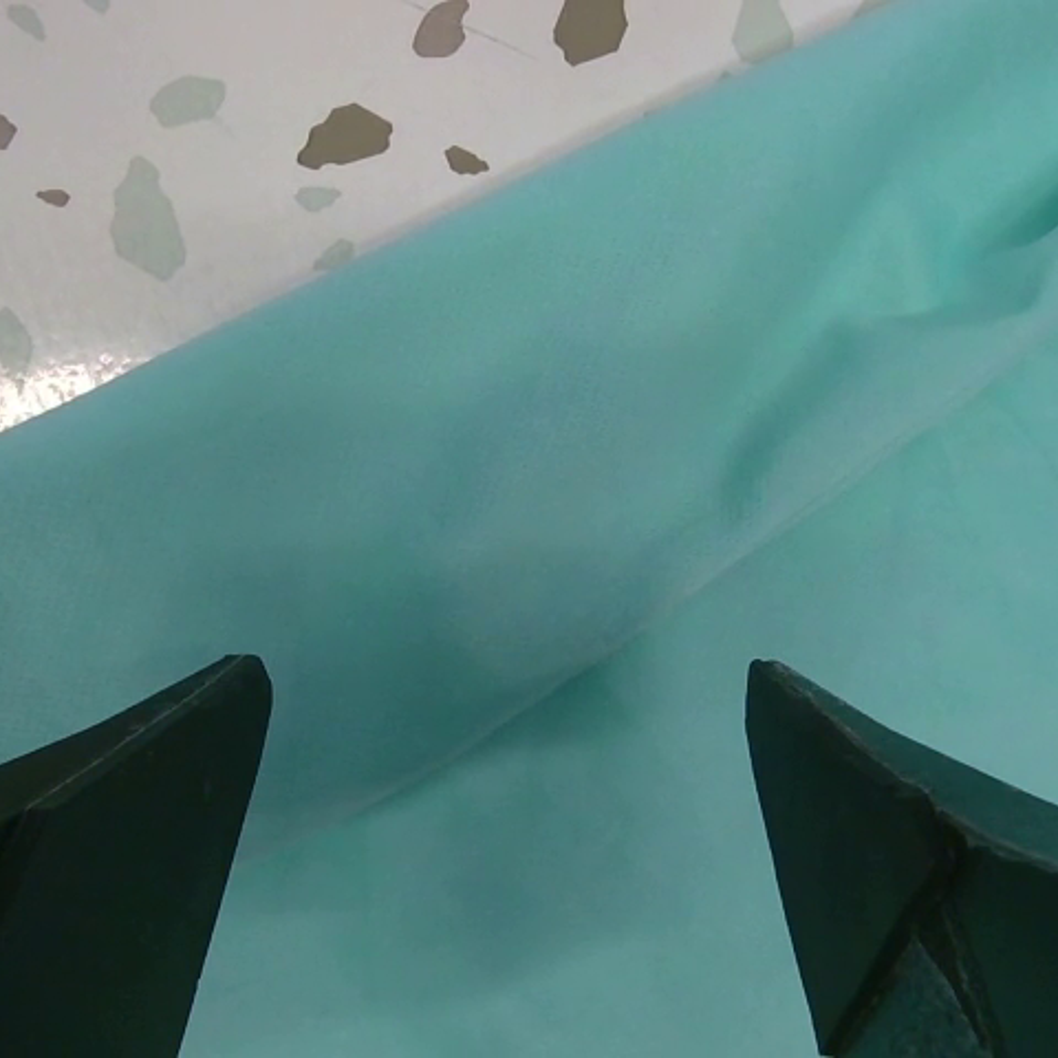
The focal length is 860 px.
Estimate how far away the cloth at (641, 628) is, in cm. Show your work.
True size ≈ 18.7 cm
Opposite edges: (451, 219), (788, 942)
Size in pixels = √((788 − 451)² + (942 − 219)²) = 798 px
Depth = focal length × true size ÷ size in pixels = 860 × 18.7 ÷ 798 = 20.2 cm
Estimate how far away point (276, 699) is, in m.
0.178
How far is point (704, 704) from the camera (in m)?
0.201
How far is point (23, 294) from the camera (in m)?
0.159
